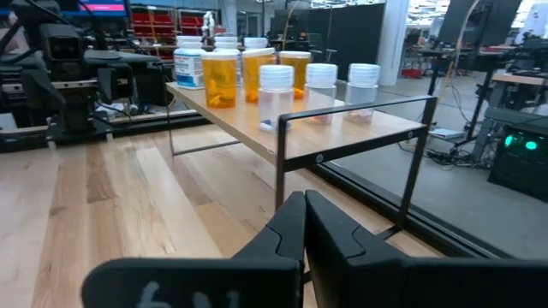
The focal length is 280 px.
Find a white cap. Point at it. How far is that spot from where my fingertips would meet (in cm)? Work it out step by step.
Where the fingertips would meet: pixel (303, 203), depth ≈ 10.9 cm
White cap: pixel (320, 72), depth ≈ 29.2 cm
Ahead = object depth − fingertip depth = 29.2 − 10.9 = 18.3 cm
Right of the fingertips ≈ 3.6 cm
Down from the fingertips ≈ -10.6 cm
Straight-line distance = √(ahead² + right² + down²) = √(18.3² + 3.6² + (-10.6)²) = 21.5 cm
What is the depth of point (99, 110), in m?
0.70
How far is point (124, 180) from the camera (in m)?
0.47
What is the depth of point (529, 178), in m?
1.68
